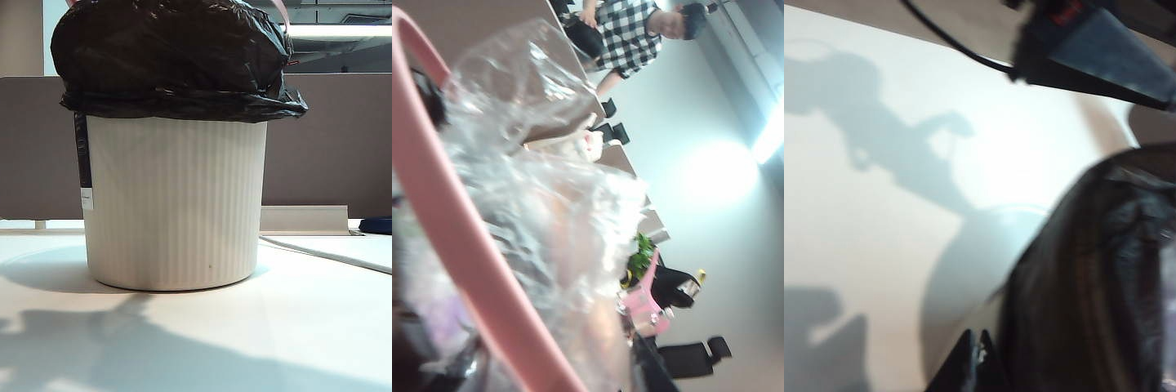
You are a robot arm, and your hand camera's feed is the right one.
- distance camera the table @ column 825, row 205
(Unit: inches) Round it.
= 16
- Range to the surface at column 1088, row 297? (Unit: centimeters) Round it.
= 15
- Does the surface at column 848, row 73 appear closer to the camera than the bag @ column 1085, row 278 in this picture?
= No.
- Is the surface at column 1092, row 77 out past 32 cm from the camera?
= No.
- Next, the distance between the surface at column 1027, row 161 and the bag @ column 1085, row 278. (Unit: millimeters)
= 447
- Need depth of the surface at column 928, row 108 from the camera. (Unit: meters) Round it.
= 0.56
